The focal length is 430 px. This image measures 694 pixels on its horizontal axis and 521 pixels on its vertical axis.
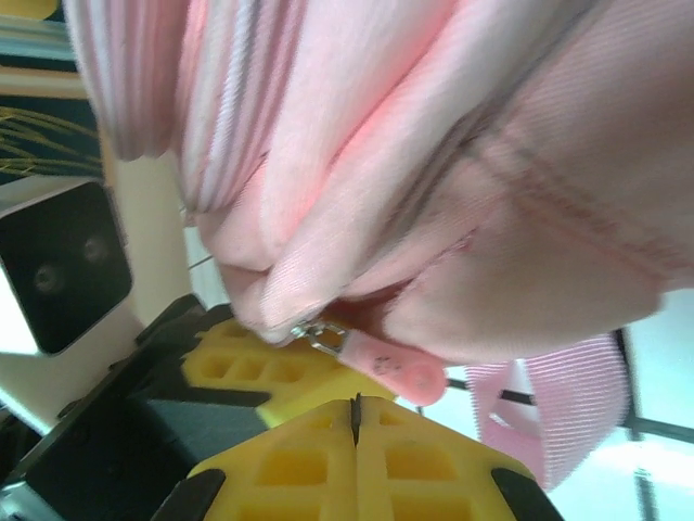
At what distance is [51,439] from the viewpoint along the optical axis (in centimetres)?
11.3

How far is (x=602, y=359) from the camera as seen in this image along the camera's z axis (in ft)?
0.40

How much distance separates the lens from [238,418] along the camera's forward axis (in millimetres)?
114

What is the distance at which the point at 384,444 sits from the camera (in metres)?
0.07

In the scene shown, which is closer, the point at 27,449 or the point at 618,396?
the point at 618,396

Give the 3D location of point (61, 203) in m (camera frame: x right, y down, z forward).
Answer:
(-0.080, -0.017, 0.119)

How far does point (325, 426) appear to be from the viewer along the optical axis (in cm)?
8.0

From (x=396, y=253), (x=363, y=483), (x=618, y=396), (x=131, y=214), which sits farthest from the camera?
(x=131, y=214)

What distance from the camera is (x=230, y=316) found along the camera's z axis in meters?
0.15

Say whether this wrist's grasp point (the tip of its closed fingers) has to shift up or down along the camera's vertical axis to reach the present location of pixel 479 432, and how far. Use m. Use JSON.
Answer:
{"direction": "down", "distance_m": 0.032}

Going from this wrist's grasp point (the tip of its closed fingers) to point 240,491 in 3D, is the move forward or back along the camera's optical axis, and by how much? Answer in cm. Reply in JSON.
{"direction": "back", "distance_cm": 3.4}

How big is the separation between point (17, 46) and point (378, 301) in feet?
2.85

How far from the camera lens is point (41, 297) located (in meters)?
0.11

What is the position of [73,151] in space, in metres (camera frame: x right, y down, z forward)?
(-0.463, -0.192, 0.719)

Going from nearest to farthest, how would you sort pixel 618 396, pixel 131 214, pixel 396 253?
pixel 396 253 → pixel 618 396 → pixel 131 214

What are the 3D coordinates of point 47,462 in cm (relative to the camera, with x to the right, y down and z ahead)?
(-7.7, 5.0, 10.8)

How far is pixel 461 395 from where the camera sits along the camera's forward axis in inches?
7.01

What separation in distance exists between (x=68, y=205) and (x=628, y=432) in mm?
171

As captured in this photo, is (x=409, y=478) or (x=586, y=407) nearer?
(x=409, y=478)

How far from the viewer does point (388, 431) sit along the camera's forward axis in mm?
74

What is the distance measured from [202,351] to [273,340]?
1.04 inches

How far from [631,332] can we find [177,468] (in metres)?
0.14

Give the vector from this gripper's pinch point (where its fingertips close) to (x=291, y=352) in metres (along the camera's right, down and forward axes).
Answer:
(-0.019, -0.008, 0.035)

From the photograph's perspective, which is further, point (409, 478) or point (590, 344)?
point (590, 344)

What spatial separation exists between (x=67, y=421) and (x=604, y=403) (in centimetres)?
15.2

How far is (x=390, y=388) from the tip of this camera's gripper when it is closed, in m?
0.02
